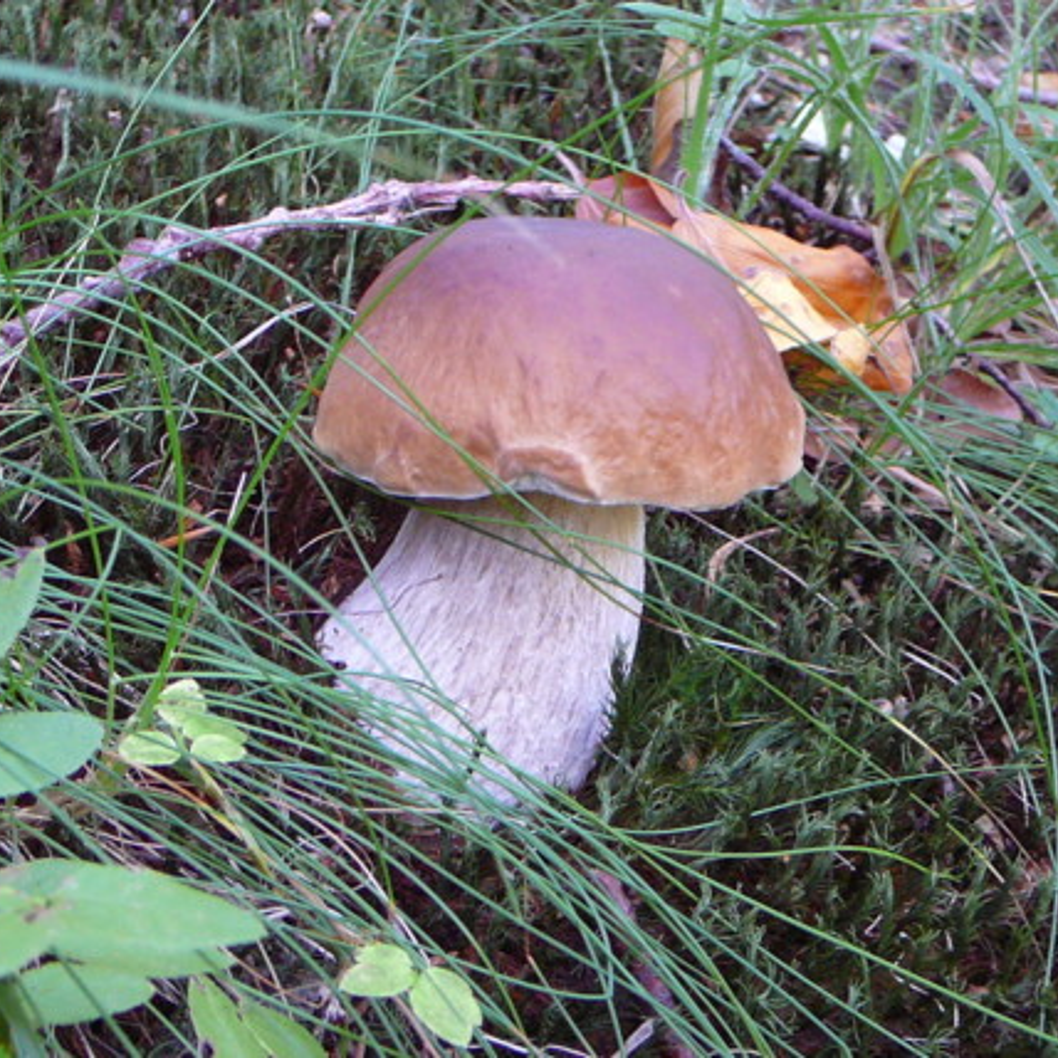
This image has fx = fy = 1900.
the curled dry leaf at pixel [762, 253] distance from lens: 50.3 cm
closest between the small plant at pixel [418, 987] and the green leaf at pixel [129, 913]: The green leaf
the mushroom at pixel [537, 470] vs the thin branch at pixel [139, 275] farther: The thin branch
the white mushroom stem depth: 43.0 cm
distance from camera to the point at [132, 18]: 55.4 cm
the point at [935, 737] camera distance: 43.9 cm
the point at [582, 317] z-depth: 38.3 cm
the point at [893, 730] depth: 44.0 cm
